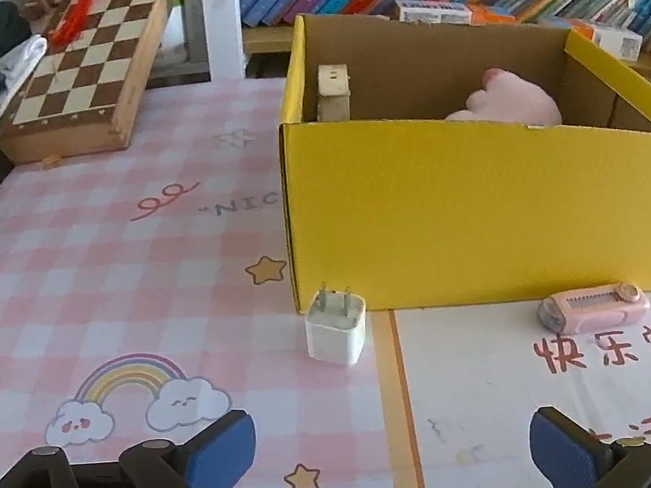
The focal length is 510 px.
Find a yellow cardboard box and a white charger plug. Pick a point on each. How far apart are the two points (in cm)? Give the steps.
Yellow cardboard box: pixel (481, 213), depth ≈ 24.6 cm
White charger plug: pixel (335, 328), depth ≈ 24.1 cm
Offset in the image plane ≈ 9.1 cm
Depth offset = 24.6 - 24.1 = 0.5 cm
Distance = sqrt(offset in the image plane^2 + depth offset^2) = sqrt(9.1^2 + 0.5^2) = 9.1 cm
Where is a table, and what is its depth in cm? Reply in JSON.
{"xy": [53, 260], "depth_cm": 30.3}
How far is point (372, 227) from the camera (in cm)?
24.4
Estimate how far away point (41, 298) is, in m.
0.28
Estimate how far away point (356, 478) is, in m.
0.21
